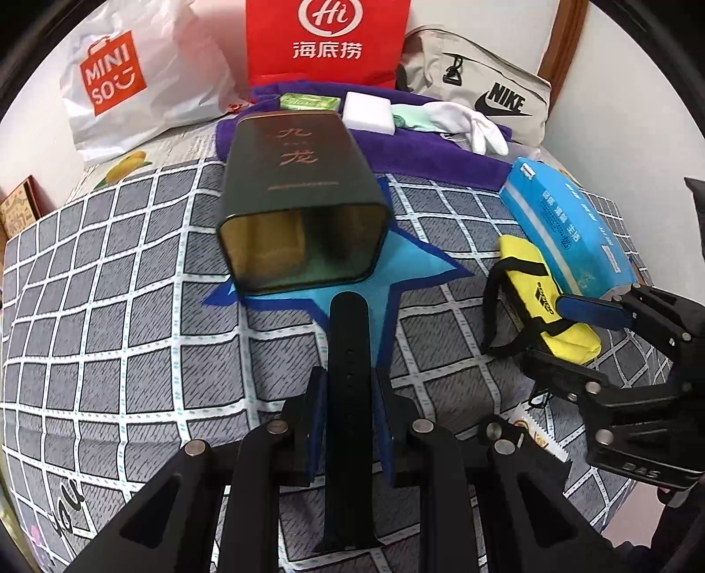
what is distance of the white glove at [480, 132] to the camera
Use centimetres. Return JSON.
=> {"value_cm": 24}
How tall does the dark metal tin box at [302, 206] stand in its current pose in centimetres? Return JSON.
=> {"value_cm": 6}
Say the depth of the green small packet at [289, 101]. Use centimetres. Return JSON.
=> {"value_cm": 24}
